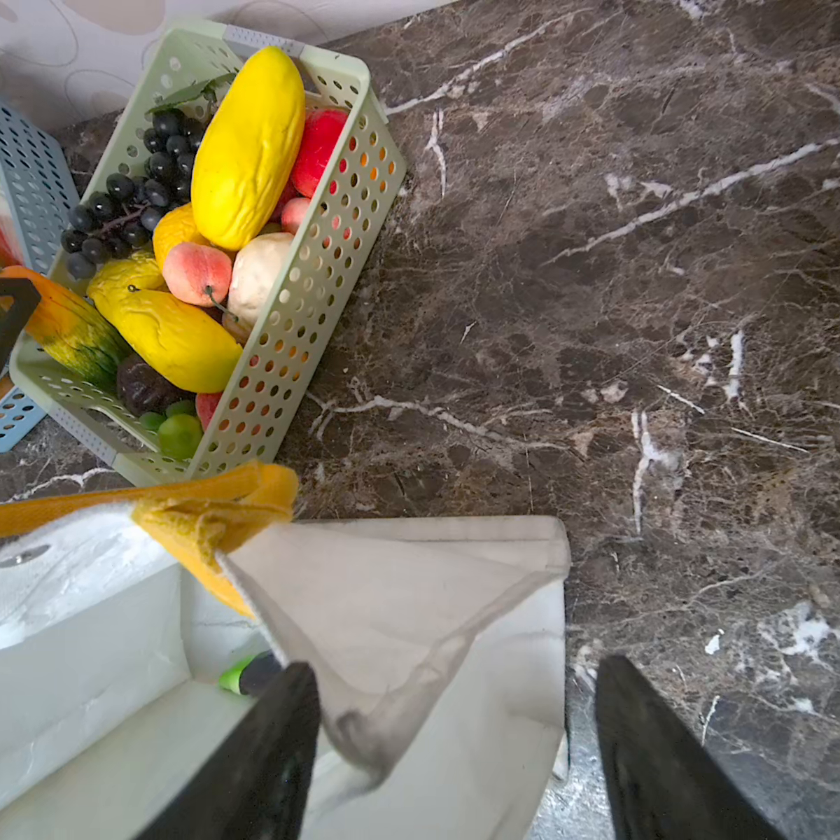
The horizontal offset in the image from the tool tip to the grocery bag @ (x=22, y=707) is 23 centimeters left.
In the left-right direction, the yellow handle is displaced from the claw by 7 centimeters left.
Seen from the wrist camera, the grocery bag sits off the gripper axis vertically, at 15 centimeters down.
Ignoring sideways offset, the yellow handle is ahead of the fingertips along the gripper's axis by 4 centimeters.
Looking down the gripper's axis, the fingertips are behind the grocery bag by 9 centimeters.
